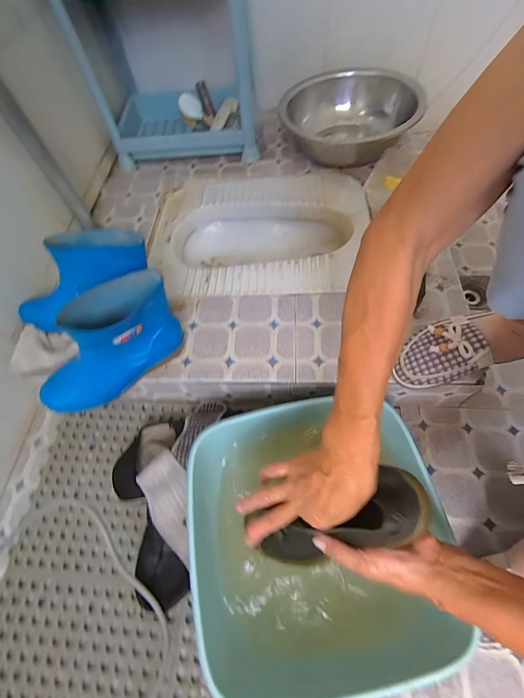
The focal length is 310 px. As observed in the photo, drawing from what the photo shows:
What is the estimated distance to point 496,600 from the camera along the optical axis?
27.4cm

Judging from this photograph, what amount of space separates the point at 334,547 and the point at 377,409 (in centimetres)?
16.5

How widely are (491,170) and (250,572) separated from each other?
49.7 cm

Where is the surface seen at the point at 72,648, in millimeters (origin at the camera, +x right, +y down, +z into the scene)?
(-272, 430, 445)

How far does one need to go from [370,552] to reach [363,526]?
40mm

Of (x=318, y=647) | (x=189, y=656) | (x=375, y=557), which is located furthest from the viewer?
(x=189, y=656)

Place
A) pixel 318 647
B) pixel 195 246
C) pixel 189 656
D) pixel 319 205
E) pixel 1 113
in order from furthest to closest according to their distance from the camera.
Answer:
pixel 195 246
pixel 319 205
pixel 1 113
pixel 189 656
pixel 318 647

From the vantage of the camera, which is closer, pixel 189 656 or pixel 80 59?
pixel 189 656

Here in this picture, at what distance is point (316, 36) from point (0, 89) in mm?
771

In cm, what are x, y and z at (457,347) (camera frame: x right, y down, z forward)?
(28.0, -0.2, 44.9)

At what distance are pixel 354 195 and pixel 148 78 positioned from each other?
68.8 centimetres

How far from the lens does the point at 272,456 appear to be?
1.646ft

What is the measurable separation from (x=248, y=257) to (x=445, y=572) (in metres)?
0.733

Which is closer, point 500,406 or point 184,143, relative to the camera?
point 500,406

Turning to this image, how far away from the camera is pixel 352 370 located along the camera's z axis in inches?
11.74

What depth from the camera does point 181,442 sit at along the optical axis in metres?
0.522

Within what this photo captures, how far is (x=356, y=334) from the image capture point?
0.301m

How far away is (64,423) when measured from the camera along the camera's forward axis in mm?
608

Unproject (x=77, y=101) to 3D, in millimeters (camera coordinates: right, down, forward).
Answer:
(-436, -583, 743)

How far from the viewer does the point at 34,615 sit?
0.467 metres

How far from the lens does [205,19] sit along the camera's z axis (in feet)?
2.237

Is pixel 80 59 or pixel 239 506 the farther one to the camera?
pixel 80 59

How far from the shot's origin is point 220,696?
322 millimetres
